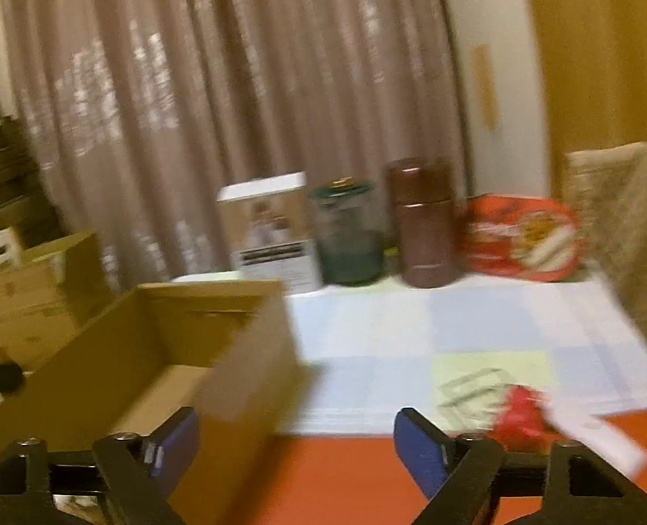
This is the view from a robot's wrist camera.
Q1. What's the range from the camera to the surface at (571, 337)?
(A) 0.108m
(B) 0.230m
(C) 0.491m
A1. C

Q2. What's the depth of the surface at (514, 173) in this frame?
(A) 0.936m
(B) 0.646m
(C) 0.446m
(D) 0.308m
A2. A

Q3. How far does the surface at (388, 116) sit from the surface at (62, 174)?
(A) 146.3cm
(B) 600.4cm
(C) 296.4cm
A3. A

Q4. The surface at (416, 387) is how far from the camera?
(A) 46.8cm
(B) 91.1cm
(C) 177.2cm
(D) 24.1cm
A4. A

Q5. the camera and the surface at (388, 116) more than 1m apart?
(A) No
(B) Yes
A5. B

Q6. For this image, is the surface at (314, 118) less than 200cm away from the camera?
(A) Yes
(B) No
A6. A

